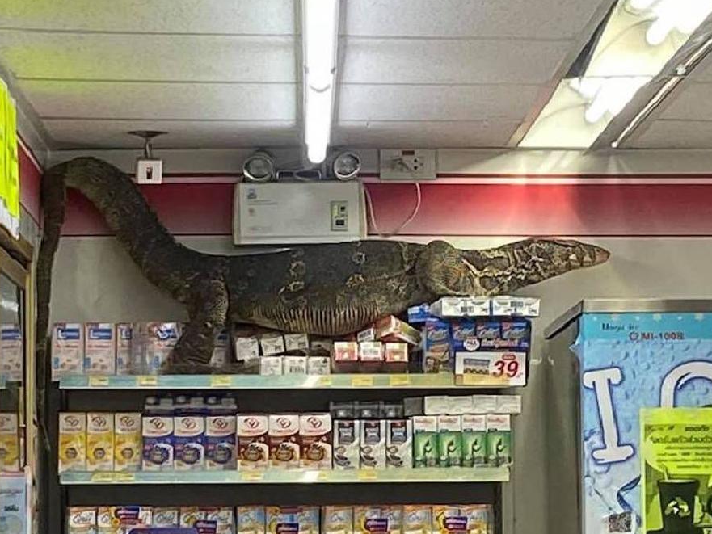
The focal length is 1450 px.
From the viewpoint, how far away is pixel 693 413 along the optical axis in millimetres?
5565

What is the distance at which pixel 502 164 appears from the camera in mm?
6551

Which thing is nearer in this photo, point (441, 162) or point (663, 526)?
point (663, 526)

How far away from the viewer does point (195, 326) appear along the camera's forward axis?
6106 mm

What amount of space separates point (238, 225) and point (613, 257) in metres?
1.70

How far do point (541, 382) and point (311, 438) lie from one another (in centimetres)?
116

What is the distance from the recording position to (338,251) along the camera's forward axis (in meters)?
6.31

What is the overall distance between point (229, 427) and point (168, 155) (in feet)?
4.31

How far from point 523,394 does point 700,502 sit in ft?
3.81

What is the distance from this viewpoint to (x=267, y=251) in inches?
255

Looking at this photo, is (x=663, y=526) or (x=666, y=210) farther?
(x=666, y=210)

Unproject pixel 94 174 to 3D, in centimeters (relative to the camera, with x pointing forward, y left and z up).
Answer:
(626, 113, 40)

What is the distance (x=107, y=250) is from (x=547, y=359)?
202cm

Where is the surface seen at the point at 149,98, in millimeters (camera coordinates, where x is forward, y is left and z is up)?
(5406, 770, 631)

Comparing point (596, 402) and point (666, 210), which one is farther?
point (666, 210)

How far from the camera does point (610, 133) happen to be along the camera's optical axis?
243 inches

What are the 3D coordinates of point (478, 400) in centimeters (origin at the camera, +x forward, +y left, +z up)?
(599, -51, -55)

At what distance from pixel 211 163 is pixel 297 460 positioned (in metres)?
1.43

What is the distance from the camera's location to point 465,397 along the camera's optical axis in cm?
601

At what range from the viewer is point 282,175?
6436 millimetres

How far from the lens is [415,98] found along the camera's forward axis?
547 centimetres
